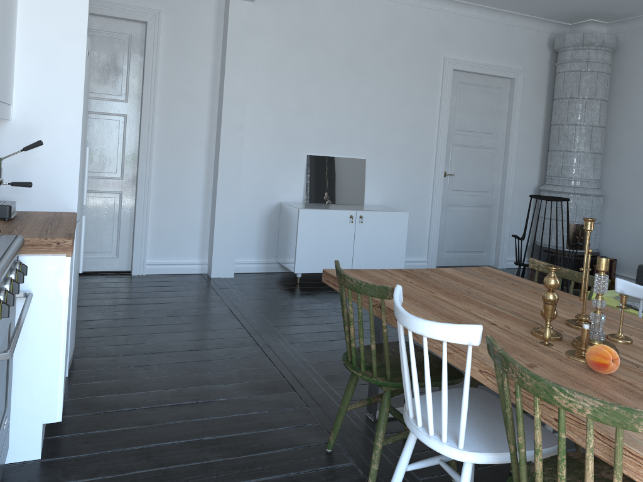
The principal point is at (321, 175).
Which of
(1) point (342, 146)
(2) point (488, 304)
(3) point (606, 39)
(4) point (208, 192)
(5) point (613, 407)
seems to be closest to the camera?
(5) point (613, 407)

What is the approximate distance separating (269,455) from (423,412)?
822 mm

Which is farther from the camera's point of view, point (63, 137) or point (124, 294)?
point (124, 294)

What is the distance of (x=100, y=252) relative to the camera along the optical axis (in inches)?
202

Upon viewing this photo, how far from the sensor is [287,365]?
3.29 metres

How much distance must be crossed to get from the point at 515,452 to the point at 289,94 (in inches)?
181

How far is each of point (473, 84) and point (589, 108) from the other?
1.37 meters

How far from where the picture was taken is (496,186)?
22.5 feet

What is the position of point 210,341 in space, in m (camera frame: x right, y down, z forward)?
(-0.73, 1.09, 3.61)

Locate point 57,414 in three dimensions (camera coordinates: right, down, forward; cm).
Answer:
(-105, 95, 219)

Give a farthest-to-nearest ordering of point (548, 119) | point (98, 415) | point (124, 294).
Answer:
point (548, 119) → point (124, 294) → point (98, 415)

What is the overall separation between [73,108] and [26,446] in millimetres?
1570

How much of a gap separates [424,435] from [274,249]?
4.08 m

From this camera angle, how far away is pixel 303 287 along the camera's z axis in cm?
522

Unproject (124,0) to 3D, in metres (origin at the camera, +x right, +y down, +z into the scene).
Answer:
(-1.78, -1.58, 5.00)

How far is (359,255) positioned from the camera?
548cm

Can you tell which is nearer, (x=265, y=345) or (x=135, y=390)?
(x=135, y=390)

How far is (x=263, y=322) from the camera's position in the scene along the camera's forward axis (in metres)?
4.07

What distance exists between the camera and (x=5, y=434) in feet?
6.61

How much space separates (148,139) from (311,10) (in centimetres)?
210

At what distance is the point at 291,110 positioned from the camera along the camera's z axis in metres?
5.69

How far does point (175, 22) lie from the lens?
5183mm

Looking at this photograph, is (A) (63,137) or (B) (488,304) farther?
(A) (63,137)
